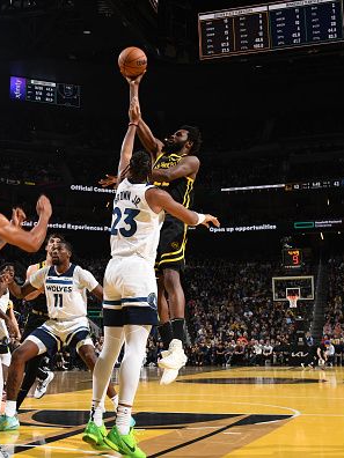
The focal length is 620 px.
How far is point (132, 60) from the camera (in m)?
5.46
